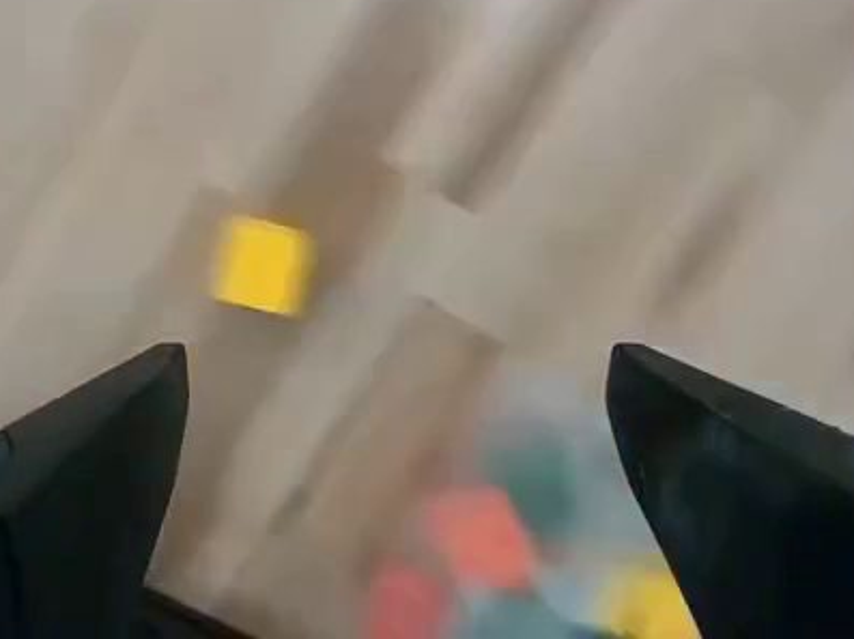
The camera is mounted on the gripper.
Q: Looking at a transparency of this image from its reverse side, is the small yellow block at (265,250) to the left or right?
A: right
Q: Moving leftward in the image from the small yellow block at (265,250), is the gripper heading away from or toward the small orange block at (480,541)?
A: away from
